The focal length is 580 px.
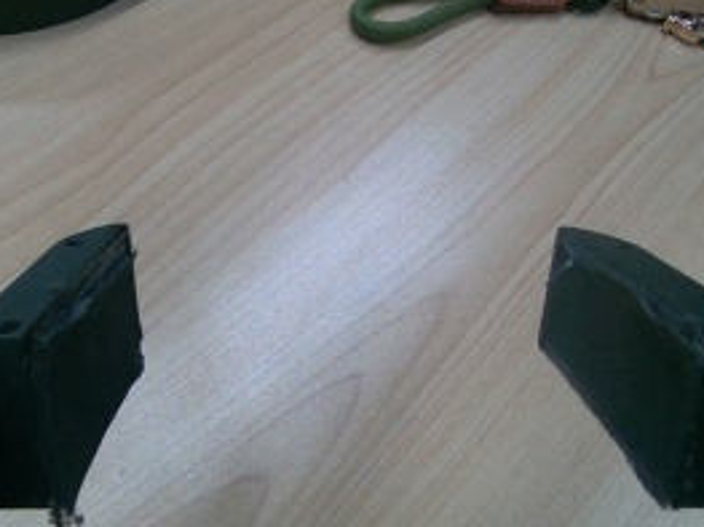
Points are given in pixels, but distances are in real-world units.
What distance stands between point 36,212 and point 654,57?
0.253 metres

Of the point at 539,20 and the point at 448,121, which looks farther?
the point at 539,20

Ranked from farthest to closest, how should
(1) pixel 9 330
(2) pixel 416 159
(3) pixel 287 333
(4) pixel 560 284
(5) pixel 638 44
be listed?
1. (5) pixel 638 44
2. (2) pixel 416 159
3. (3) pixel 287 333
4. (4) pixel 560 284
5. (1) pixel 9 330

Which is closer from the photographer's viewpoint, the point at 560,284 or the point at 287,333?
the point at 560,284

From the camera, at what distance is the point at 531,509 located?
0.531 feet

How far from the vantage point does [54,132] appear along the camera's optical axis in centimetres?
20.5

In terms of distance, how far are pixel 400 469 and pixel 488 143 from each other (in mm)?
125

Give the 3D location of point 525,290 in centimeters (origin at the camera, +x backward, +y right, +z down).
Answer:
(-19.5, 5.6, 0.9)

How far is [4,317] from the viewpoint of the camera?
0.234ft

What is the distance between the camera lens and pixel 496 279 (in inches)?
7.69

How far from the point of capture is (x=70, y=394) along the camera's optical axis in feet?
0.254

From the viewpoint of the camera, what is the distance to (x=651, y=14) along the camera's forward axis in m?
0.264

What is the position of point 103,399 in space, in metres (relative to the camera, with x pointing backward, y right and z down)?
(-0.089, -0.040, 0.022)

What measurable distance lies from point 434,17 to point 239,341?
16.0 cm

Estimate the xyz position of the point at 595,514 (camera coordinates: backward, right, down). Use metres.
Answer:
(-0.164, 0.066, 0.069)

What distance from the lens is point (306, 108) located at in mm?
223

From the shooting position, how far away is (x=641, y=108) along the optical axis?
241 mm

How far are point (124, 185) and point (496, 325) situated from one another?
13.3 centimetres

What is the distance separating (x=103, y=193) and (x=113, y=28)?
0.276 feet

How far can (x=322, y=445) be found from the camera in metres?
0.163

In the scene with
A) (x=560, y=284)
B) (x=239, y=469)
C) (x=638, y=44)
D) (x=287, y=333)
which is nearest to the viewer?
(x=560, y=284)

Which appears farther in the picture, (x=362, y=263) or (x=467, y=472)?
(x=362, y=263)

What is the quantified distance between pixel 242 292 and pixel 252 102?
81mm
